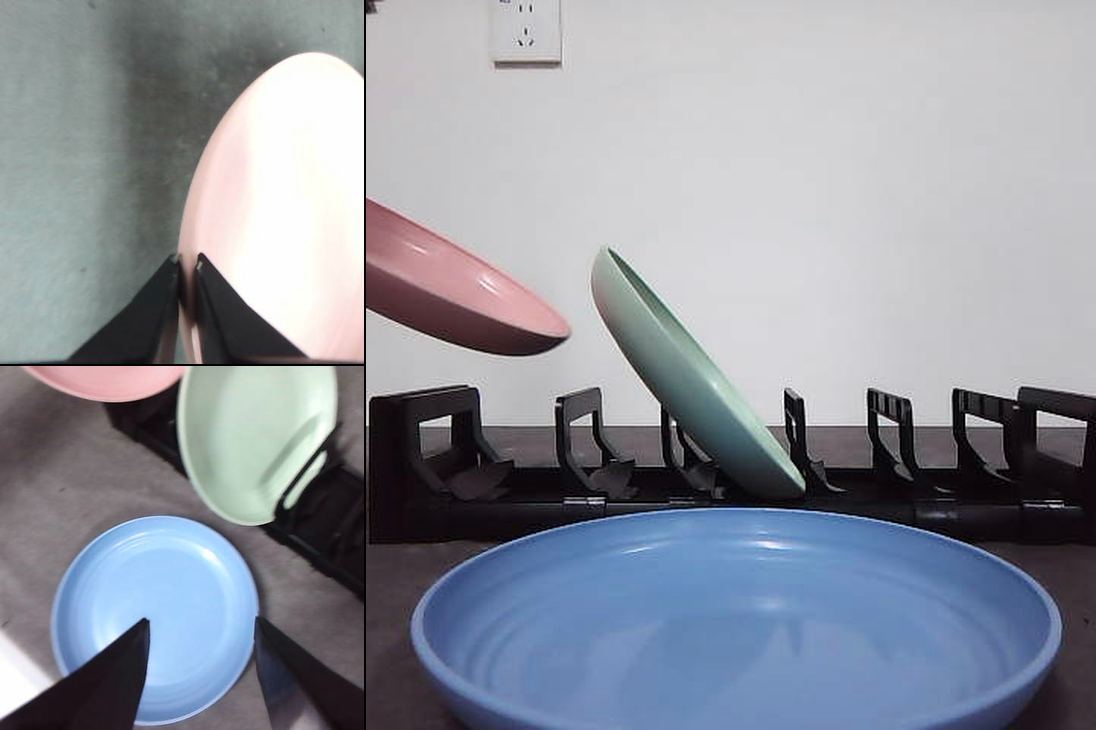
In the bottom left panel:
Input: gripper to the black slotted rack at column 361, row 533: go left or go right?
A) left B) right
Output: B
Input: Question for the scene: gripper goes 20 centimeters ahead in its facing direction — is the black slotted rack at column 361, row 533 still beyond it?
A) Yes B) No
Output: A
